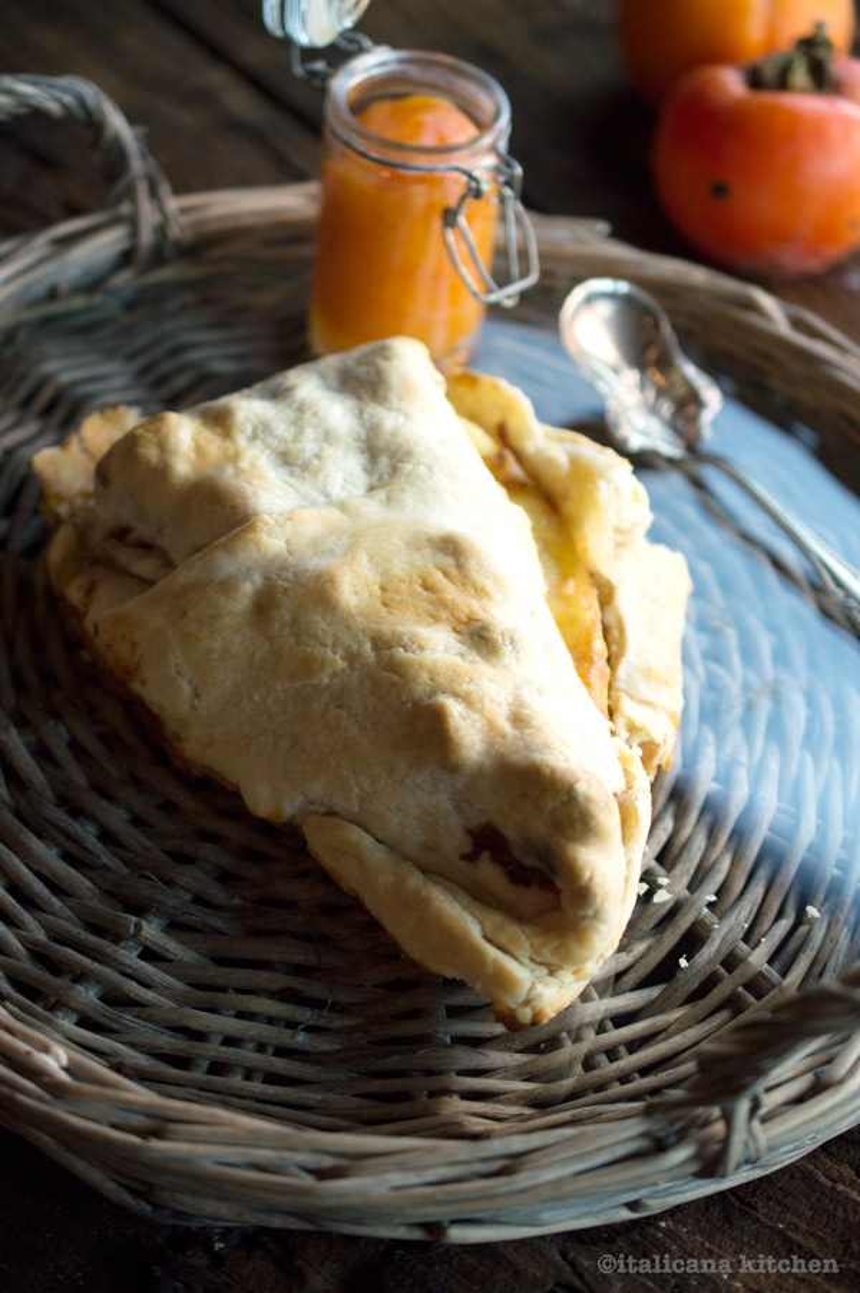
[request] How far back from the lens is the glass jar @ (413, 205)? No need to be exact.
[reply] About 498 millimetres from the camera.
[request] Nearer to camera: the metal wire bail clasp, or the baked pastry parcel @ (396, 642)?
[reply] Closer: the baked pastry parcel
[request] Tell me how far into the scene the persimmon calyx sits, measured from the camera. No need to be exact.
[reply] Approximately 606 millimetres.
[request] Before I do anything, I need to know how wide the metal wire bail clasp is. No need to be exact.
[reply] I'd estimate 24 millimetres.
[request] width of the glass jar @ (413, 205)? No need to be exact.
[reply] 56 millimetres wide.
